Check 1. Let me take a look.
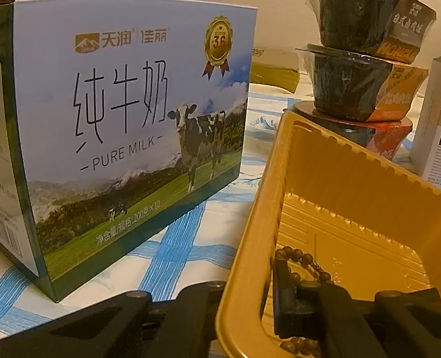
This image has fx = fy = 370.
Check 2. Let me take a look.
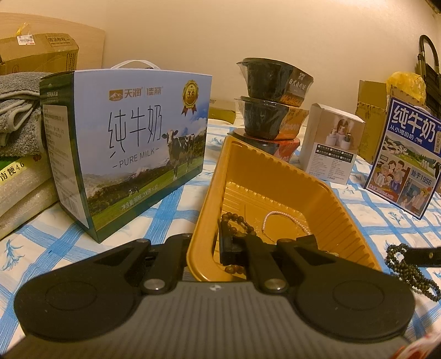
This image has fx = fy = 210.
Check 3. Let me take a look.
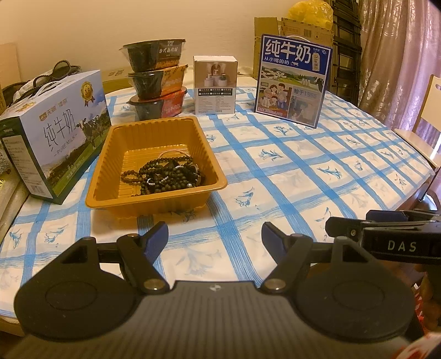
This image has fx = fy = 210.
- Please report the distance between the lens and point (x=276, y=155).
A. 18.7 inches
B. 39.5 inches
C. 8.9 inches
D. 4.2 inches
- A. 18.7 inches
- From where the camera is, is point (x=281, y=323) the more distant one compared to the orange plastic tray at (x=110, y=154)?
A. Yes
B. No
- B. No
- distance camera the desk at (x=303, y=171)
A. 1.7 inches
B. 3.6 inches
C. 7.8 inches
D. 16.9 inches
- D. 16.9 inches
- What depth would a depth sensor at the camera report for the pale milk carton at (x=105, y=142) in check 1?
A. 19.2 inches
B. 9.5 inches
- B. 9.5 inches
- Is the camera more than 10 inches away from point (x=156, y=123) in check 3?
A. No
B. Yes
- B. Yes
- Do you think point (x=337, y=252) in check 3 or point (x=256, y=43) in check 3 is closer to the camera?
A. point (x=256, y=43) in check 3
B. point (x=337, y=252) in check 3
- B. point (x=337, y=252) in check 3
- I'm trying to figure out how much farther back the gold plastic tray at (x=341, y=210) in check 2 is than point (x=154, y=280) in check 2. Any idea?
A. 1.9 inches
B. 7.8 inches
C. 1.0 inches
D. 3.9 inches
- B. 7.8 inches
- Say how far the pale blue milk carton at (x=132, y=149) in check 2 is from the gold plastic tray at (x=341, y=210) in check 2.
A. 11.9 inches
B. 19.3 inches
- A. 11.9 inches
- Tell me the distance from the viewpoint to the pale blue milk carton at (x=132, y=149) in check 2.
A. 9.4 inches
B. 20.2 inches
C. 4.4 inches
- A. 9.4 inches
